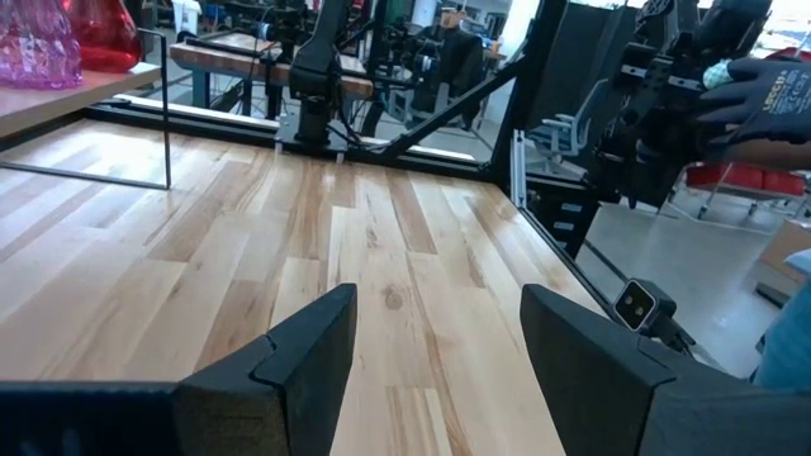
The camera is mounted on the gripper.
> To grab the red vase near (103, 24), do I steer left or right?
left
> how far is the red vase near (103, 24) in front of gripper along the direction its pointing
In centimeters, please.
31.7
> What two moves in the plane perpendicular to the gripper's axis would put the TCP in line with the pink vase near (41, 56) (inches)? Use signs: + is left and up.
(10.6, 2.9)
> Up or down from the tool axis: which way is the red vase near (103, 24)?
up
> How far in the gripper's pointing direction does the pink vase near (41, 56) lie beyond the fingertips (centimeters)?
21.3
